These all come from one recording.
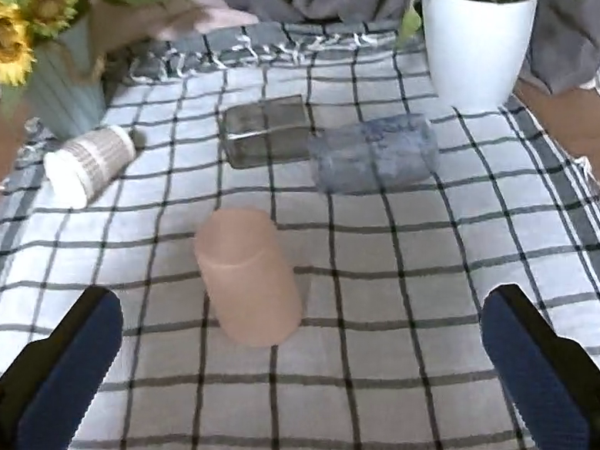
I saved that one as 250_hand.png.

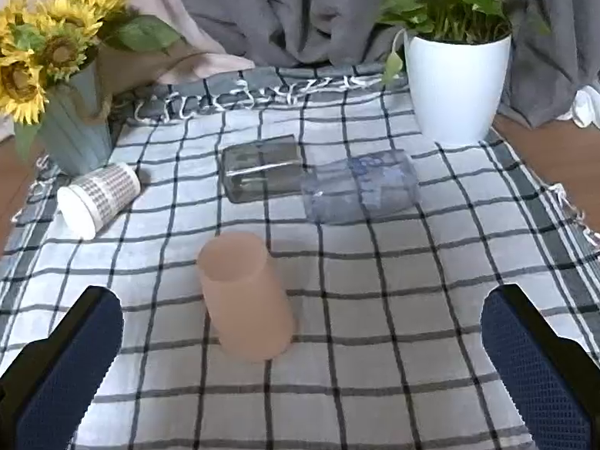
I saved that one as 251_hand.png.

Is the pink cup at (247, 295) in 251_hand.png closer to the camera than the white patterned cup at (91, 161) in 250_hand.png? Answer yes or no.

Yes

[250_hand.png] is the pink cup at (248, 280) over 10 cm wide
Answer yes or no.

No

